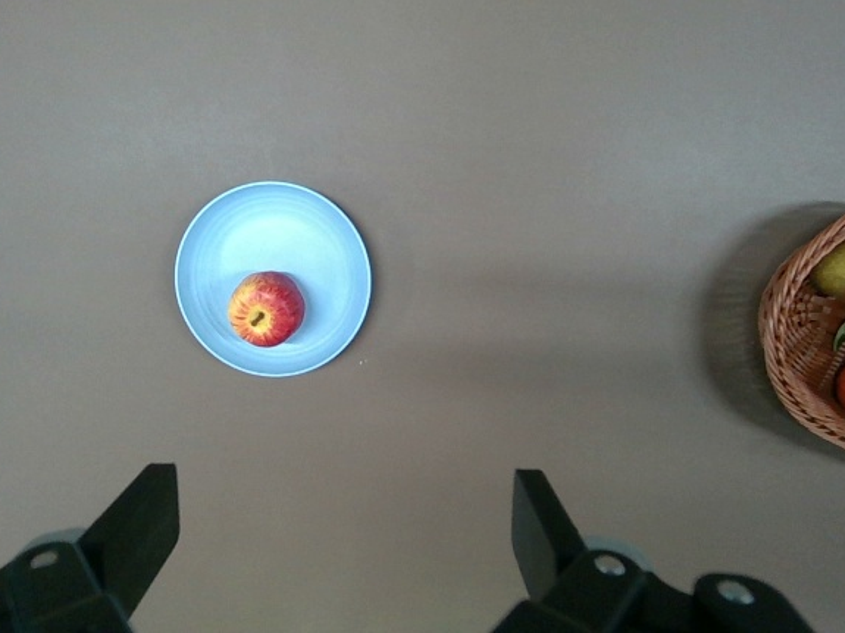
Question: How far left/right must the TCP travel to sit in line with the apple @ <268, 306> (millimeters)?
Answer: 98 mm left.

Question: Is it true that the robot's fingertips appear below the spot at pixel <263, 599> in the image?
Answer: No.

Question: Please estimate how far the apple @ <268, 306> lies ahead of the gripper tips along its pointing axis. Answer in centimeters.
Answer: About 37.4 cm.

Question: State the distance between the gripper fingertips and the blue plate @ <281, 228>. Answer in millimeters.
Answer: About 447 mm.

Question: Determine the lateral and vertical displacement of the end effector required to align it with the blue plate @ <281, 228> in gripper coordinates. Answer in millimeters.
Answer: 94 mm left and 85 mm up.

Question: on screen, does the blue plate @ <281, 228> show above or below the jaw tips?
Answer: Above.

